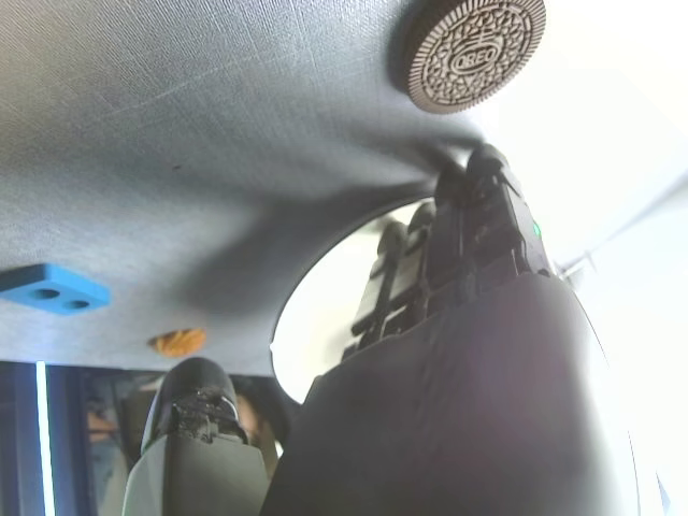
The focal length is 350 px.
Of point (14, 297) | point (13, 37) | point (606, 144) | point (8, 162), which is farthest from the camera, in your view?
point (606, 144)

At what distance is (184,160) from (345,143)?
0.057 meters

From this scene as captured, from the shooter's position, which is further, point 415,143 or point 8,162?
point 415,143

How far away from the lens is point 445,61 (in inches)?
4.25

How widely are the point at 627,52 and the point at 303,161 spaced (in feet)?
0.454

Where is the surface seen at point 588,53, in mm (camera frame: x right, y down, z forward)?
(85, -85, 134)

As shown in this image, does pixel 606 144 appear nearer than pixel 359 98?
No

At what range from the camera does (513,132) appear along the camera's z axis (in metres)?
0.167

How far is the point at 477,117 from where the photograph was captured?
0.149m

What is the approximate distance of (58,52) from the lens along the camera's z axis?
0.074m

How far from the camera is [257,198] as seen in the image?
0.499ft

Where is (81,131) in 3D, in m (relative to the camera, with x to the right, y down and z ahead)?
(-0.078, -0.039, 0.094)

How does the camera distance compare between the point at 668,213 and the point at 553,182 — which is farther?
the point at 668,213

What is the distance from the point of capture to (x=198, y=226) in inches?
6.21

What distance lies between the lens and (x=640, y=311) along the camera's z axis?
1.685 ft

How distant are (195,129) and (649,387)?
69.2 centimetres

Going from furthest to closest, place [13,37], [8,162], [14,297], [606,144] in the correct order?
[606,144], [14,297], [8,162], [13,37]

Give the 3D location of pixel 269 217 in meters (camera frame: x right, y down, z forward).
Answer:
(-0.048, -0.027, 0.169)

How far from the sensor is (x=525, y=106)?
0.501ft

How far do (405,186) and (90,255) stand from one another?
0.147 m

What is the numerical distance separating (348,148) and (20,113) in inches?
3.80

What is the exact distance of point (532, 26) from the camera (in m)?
0.107

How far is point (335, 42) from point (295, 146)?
0.136ft
